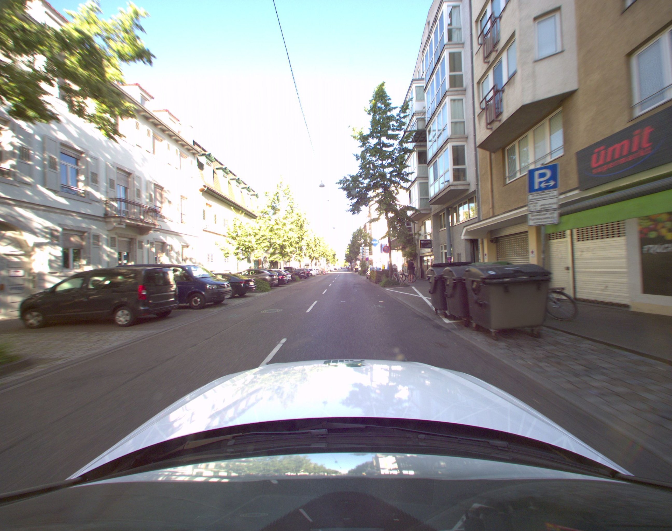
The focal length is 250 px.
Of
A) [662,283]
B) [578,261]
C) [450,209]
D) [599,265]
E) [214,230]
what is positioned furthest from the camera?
[214,230]

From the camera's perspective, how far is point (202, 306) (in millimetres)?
10435

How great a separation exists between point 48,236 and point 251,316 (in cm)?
984

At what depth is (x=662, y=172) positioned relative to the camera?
4924mm

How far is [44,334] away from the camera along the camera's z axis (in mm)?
6739

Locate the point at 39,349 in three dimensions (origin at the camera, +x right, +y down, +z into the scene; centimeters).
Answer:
(-646, 181, 540)

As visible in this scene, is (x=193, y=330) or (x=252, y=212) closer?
(x=193, y=330)

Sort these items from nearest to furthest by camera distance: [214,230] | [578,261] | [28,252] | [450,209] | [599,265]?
[599,265], [578,261], [28,252], [450,209], [214,230]

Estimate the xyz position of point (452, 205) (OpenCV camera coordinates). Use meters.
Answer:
(7.86, -4.03, 17.66)

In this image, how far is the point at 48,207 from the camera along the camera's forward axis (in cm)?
1052

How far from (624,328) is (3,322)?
57.0ft

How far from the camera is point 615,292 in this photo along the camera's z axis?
287 inches

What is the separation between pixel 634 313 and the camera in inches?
245

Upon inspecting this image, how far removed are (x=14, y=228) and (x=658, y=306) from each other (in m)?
20.5

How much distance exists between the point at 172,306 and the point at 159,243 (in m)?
11.2

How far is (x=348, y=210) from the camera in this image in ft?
59.6

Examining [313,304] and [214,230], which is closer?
[313,304]

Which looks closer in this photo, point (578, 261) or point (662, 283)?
point (662, 283)

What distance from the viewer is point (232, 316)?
862cm

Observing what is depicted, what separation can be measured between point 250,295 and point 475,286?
12966 mm

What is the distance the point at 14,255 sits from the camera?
959 centimetres

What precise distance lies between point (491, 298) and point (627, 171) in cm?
419

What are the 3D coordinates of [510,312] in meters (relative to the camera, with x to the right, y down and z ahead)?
(3.25, 0.91, 4.81)
